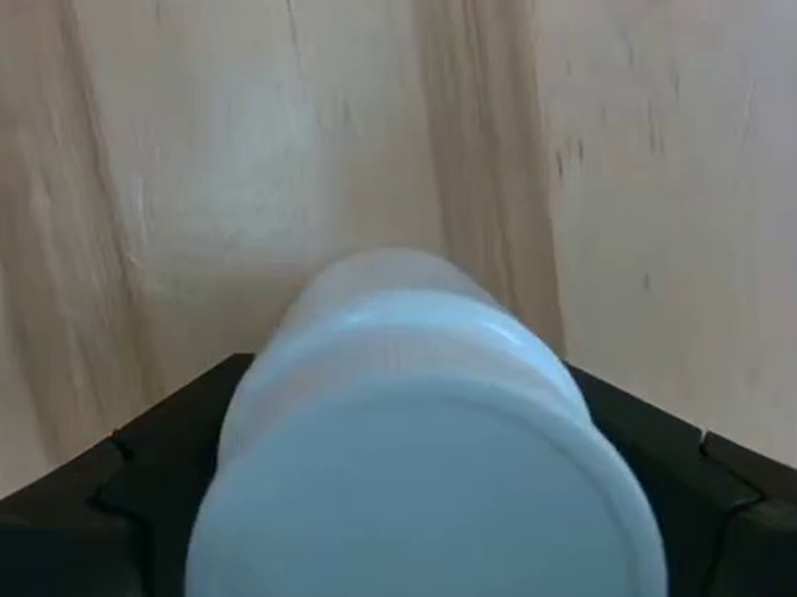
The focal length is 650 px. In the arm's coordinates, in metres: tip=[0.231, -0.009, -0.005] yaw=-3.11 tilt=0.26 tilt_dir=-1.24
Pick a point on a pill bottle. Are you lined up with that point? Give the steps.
Pill bottle: pixel (411, 461)
Spot straight below the gripper: (405, 388)
Offset right in the image ≈ -0.001 m
Offset up in the image ≈ 0.009 m (as if seen from straight overhead; perspective puts the point's pixel below the landing spot)
Image right, in the arm's axes = (cos(yaw), sin(yaw)) = (cos(-3.11), sin(-3.11)) = (-1.000, -0.032)
Image up, in the arm's axes = (-sin(yaw), cos(yaw)) = (0.032, -1.000)
Move = offset right × image right + offset up × image up = -0.001 × (-1.000, -0.032) + 0.009 × (0.032, -1.000) = (0.001, -0.009) m
New position = tip + move = (0.231, -0.009) + (0.001, -0.009) = (0.232, -0.018) m
Length of the move = √(0.001² + (-0.009)²) = 0.009 m
Lined up (within 0.02 m)? 0.009 < 0.02, so yes
